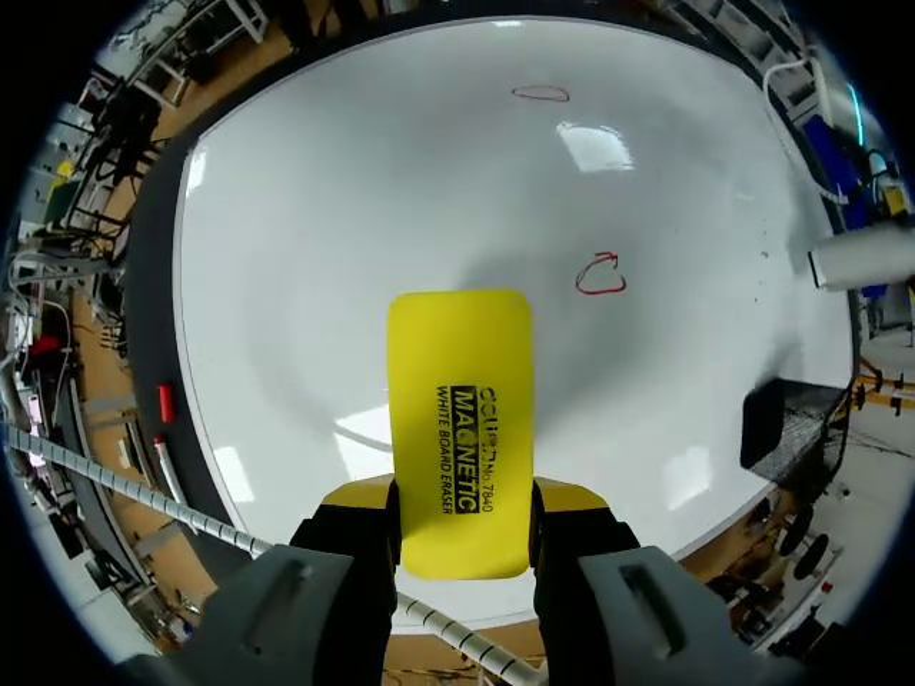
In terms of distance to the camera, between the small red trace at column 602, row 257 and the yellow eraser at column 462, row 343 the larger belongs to the small red trace.
